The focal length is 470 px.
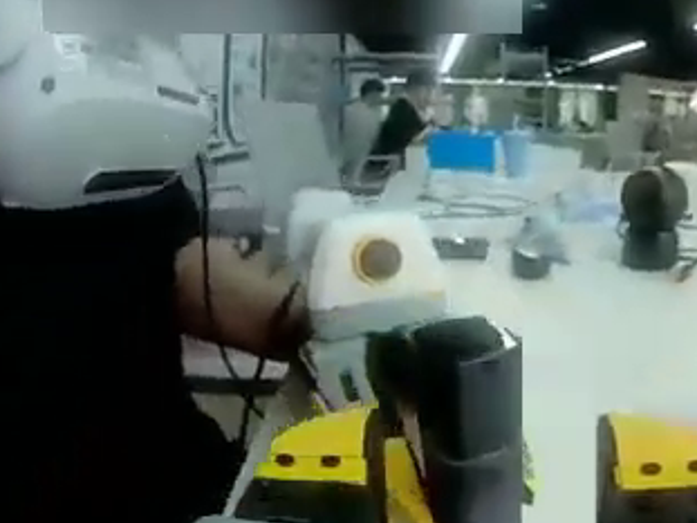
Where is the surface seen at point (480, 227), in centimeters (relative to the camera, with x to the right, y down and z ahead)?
(23.5, -5.9, 82.0)

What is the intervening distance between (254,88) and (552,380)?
3.095m

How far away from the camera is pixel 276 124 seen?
1.316 m

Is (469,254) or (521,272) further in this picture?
(469,254)

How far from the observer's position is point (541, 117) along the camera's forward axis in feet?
16.158

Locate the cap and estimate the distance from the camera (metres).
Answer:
[460,411], 0.129 metres

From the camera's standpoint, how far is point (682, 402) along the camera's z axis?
0.849ft

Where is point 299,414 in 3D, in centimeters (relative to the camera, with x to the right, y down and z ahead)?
(-3.8, 10.2, 31.3)

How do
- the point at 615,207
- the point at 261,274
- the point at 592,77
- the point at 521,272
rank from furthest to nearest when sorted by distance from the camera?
the point at 592,77
the point at 615,207
the point at 521,272
the point at 261,274

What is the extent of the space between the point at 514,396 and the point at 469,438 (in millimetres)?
19

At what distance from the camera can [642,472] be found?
0.242ft

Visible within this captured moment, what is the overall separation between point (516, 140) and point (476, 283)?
3.387 feet

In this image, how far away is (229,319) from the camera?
392mm

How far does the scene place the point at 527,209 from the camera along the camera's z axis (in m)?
0.934

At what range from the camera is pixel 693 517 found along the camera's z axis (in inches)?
2.18

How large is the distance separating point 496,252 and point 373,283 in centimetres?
45.6

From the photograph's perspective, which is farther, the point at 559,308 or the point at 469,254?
the point at 469,254

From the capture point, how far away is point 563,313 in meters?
0.437
